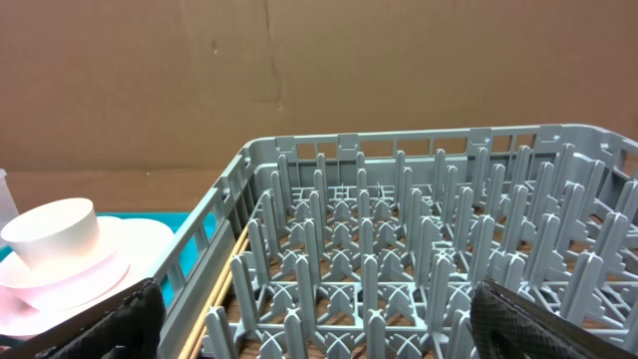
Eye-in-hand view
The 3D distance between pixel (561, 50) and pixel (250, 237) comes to 21.4 in.
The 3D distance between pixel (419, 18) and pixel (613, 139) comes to 12.0 in.
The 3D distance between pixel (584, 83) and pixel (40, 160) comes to 42.3 in.
